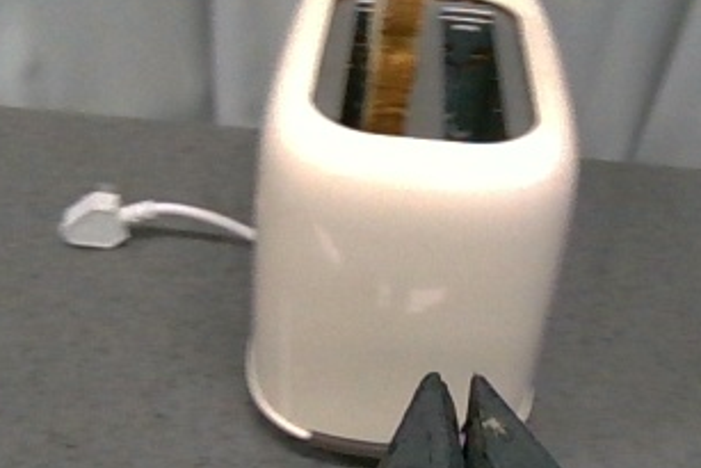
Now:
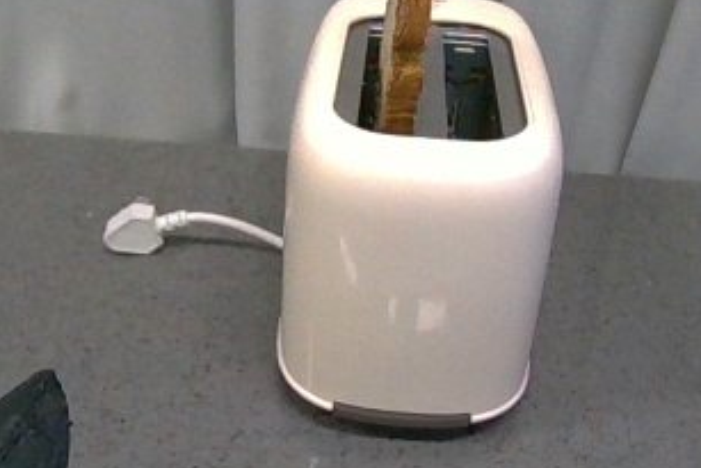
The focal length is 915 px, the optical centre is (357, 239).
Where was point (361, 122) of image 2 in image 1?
[346, 111]
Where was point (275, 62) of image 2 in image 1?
[257, 34]
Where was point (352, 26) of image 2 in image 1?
[338, 0]
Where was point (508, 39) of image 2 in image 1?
[515, 17]
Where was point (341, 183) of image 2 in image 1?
[319, 188]
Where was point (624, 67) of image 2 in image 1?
[641, 45]
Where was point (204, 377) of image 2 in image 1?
[166, 394]
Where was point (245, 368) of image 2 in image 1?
[214, 384]
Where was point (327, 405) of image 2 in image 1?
[303, 433]
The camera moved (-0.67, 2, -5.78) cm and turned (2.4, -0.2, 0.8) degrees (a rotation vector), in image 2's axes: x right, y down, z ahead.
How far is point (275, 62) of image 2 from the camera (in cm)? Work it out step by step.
Match in image 1: (257, 34)
Lens distortion: small
With the camera's turn undone = (257, 34) rotated by (-2.4, 0.2, -0.8) degrees = (258, 75)
Disparity in x = 258 - 275 = -17 px
Pixels from centre = 258 - 357 = -99 px
Depth = (focal length × move right - pixels from centre × move ahead) / disparity = (915 × (-0.67) - (-99) × (-5.78)) / (-17) = (-613.05 - 572.22) / (-17) = -1185.27 / (-17) = 69.7 cm
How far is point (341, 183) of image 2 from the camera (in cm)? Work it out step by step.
Match in image 1: (319, 188)
Lens distortion: small
With the camera's turn undone = (319, 188) rotated by (-2.4, 0.2, -0.8) degrees = (322, 227)
Disparity in y = 227 - 183 = 44 px
Pixels from centre = 227 - 239 = -12 px
Depth = (focal length × move down - pixels from centre × move ahead) / disparity = (915 × 2 - (-12) × (-5.78)) / 44 = (1830 - 69.36) / 44 = 1760.64 / 44 = 40.0 cm
